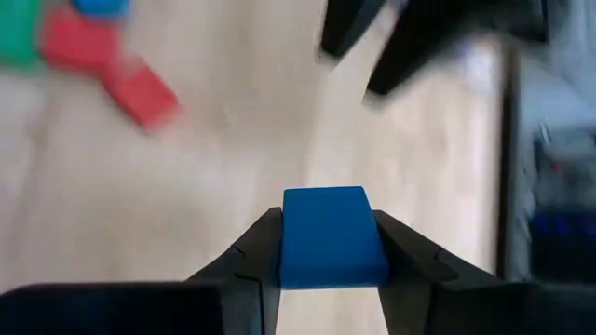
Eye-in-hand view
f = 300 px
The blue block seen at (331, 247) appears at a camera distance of 3.2 inches.
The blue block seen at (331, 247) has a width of 1.1 inches.
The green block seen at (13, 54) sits 6.4 inches from the camera.
